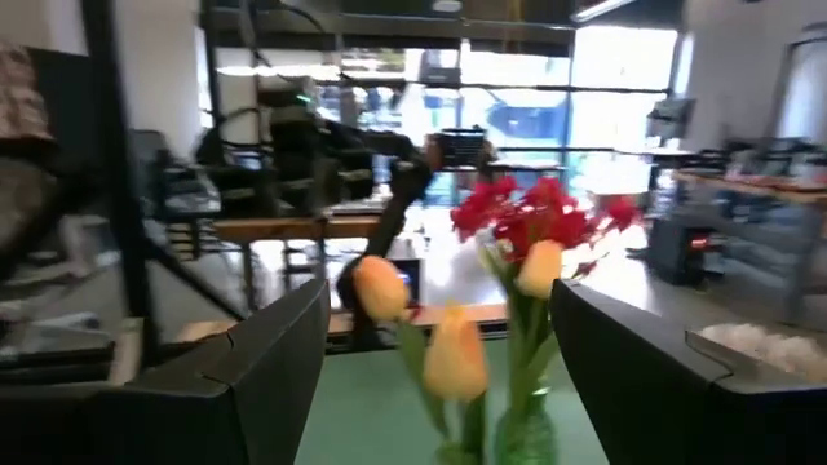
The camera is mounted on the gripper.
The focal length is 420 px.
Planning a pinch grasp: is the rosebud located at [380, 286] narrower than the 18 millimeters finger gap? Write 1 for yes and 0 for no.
0

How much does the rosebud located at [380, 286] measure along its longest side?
48 millimeters

